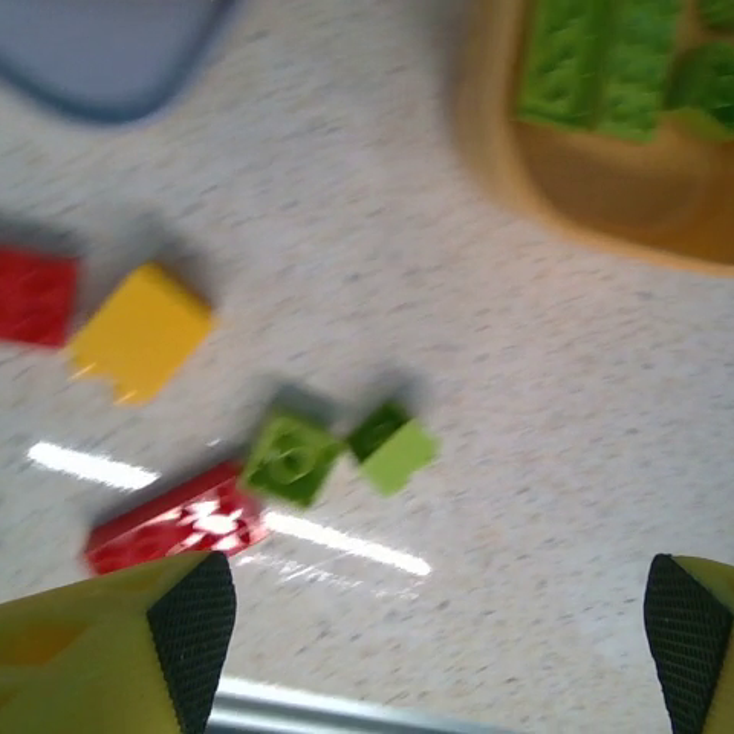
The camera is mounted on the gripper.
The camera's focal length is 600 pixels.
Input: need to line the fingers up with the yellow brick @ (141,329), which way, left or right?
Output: left
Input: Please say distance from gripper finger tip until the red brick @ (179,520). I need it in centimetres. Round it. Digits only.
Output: 17
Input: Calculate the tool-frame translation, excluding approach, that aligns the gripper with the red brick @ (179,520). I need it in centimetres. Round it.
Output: left: 10, down: 9
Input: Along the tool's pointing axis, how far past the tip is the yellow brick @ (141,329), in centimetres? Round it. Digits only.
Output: 11
